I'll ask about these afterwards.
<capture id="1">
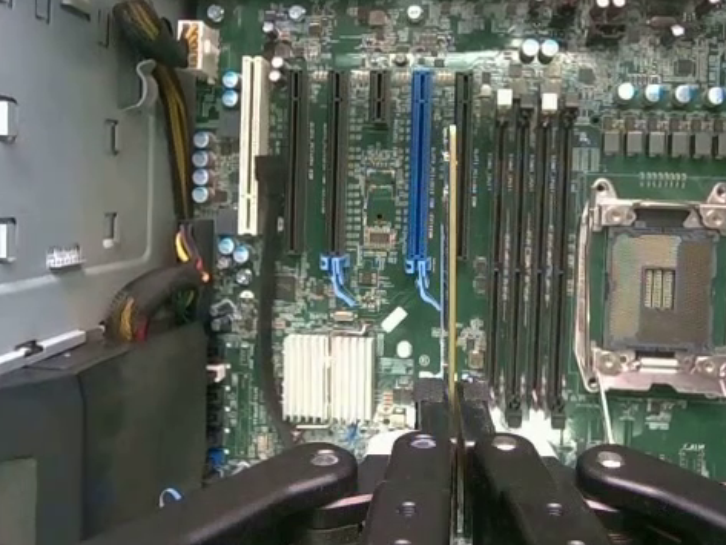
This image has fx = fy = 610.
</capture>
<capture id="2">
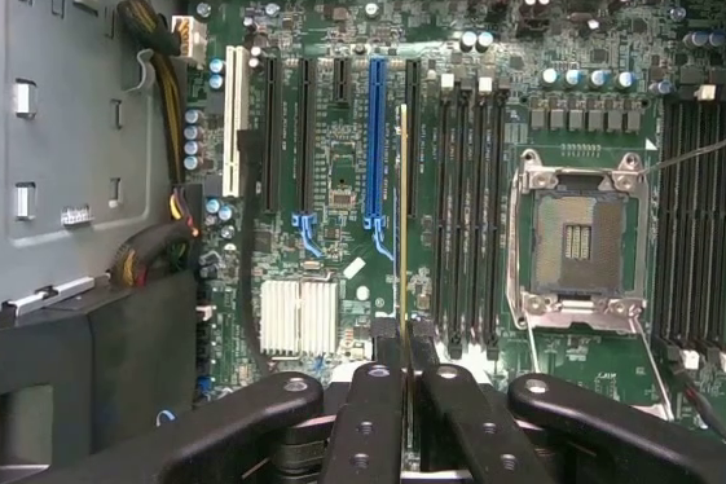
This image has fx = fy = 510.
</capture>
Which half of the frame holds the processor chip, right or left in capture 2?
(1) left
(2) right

2

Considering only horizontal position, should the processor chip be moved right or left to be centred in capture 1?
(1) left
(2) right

1

